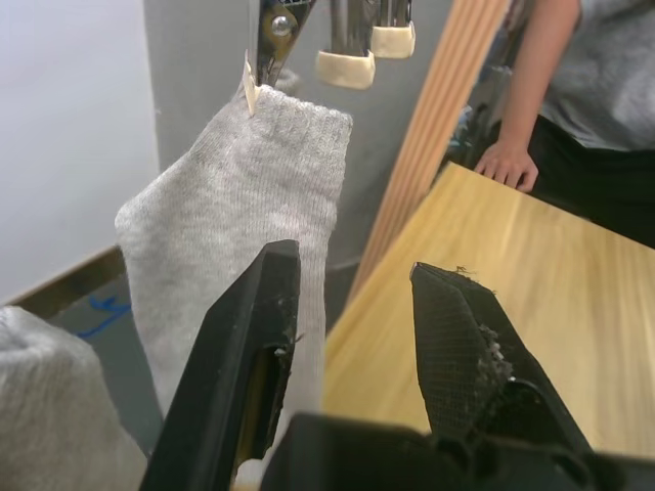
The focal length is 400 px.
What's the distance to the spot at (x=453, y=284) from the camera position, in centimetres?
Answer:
8.3 cm from the camera.
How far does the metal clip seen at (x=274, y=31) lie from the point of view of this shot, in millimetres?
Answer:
Roughly 134 mm.
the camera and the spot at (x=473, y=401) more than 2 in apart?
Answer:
yes
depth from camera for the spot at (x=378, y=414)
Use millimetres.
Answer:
It's about 254 mm away.
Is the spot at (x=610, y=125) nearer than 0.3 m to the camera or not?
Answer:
no
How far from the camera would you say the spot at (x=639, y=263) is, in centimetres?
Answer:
About 43.4 cm from the camera.
